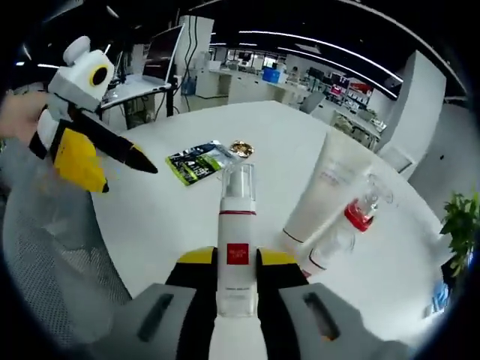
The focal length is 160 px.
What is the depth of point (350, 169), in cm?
12.7
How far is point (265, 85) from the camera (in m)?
2.270
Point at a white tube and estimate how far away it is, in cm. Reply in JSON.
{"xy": [330, 187], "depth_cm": 14.7}
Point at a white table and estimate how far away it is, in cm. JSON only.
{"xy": [172, 224], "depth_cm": 23.2}
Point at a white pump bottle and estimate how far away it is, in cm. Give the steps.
Position in the image: (237, 224)
Edges: (217, 239), (251, 239)
Apparent size = 251 - 217 = 34 px
Actual size ≈ 2.3 cm
Depth = focal length * actual size / apparent size = 160 * 2.3 / 34 = 10.8 cm
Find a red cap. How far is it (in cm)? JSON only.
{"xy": [351, 219], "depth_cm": 13.3}
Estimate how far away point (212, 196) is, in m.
0.290
